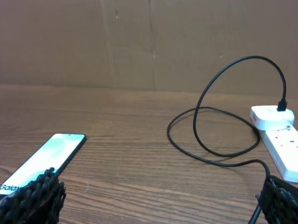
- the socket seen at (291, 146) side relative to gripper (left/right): right
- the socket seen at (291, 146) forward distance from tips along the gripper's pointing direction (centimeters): 21.3
